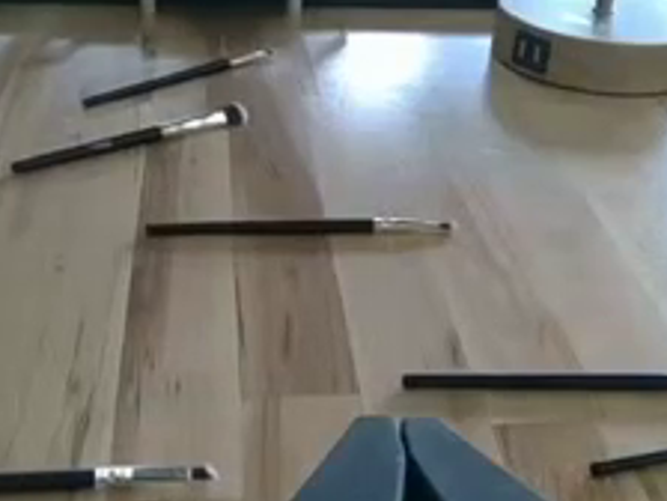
<question>How far is the point at <483, 237> from where the picture was taken in inches?</question>
<answer>17.9 inches</answer>
<question>What's the distance to the point at <379, 496> from the camera position in inches?</question>
<answer>3.2 inches</answer>
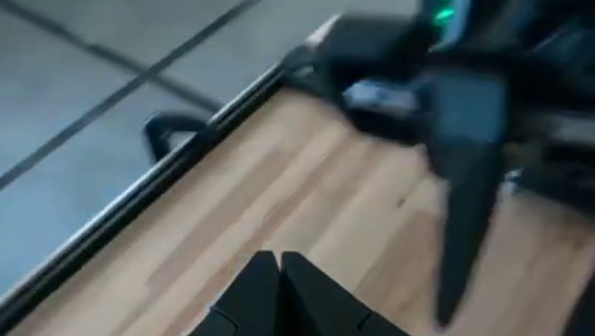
<question>How far is the point at <520, 239> from where the picture was taken in inches?</question>
<answer>18.4 inches</answer>
<question>What's the distance to the point at <44, 187> from the camera position in inches?</question>
<answer>81.0 inches</answer>
